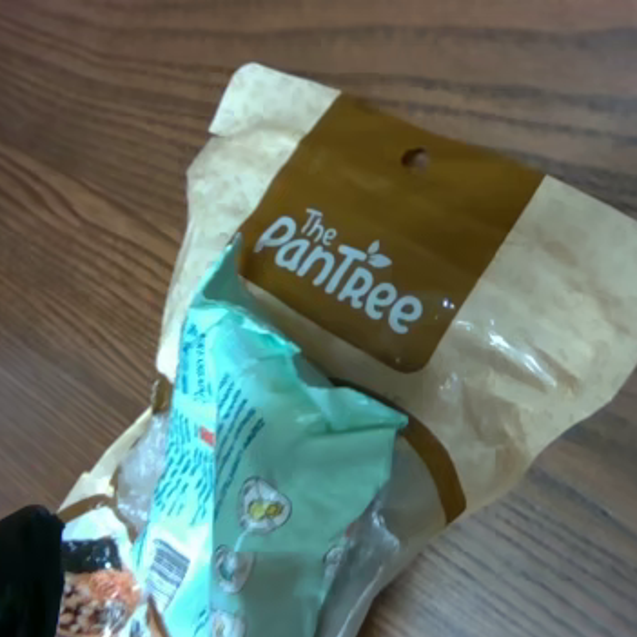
- The white barcode label at (171, 563) stays put; if you carried the small green translucent plastic packet at (280, 443) there, would you move it right or left across the image?
- left
- Which vertical direction in the frame gets the beige snack bag at (470, 291) over to the small green translucent plastic packet at (280, 443)?
- down
- Tell me whether the white barcode label at (171, 563) is left or right of the beige snack bag at (470, 291) in the image.
- left
- to bring the white barcode label at (171, 563) to the small green translucent plastic packet at (280, 443), closer to camera or farther from camera?
- closer
- As seen in this image, should the gripper go up or down to move toward the white barcode label at (171, 563)?
- down
- Is it true that advancing the gripper 0.2 meters would make its fingertips overshoot the beige snack bag at (470, 291)? True or false?
- true
